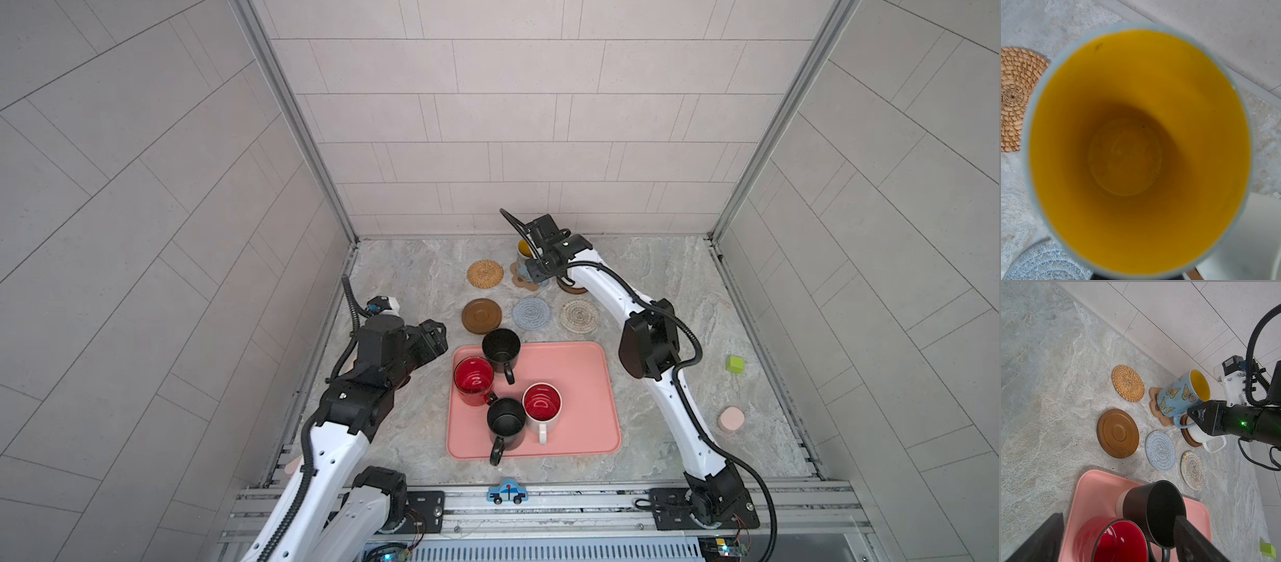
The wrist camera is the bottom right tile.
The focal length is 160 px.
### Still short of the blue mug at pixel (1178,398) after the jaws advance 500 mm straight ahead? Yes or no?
No

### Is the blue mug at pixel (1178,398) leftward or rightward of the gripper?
Right

